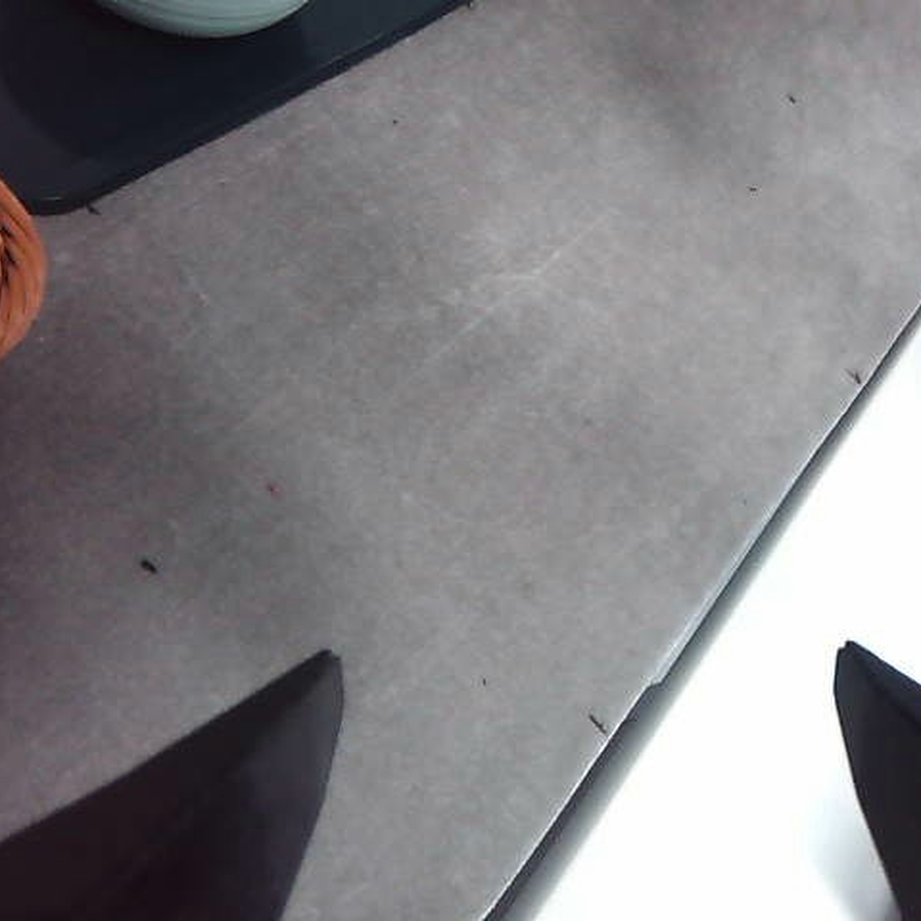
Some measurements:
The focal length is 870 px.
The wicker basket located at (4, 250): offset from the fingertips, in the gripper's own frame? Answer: left: 5.8 inches, up: 1.7 inches, forward: 4.6 inches
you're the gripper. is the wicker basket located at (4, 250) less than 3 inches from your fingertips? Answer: no
